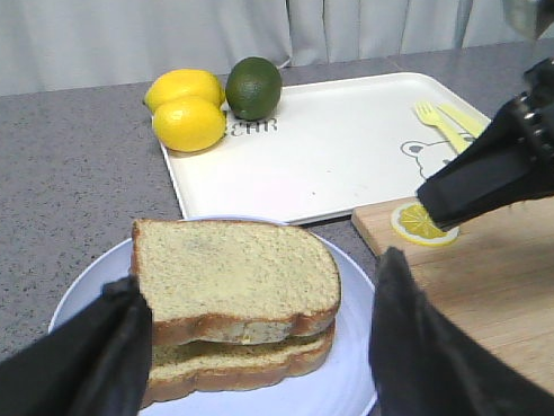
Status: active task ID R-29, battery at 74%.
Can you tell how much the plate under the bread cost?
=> No, I can't tell the plate's price from a photo.
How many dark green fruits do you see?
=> I see one dark green fruit.
the spot at pixel (x=453, y=52) or the tray at (x=328, y=151) nearer to camera
=> The tray at (x=328, y=151)
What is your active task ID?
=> My active task ID is R-29.
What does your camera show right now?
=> I see two slices of bread stacked on a pale plate, with a white tray, yellow and dark green fruits, a wooden board holding a lemon slice, and dark gripper parts at the edges, all on a dark speckled surface.
